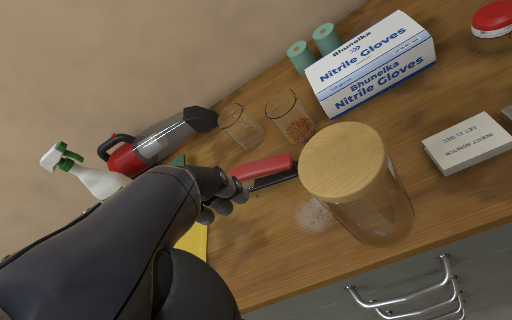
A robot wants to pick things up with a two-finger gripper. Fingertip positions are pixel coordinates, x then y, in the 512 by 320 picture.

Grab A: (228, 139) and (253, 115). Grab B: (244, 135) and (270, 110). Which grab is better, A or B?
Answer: A

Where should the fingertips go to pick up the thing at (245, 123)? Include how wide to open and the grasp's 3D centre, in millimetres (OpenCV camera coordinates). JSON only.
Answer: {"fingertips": [[229, 141], [255, 114]], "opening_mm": 86, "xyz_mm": [-31, -72, 646]}

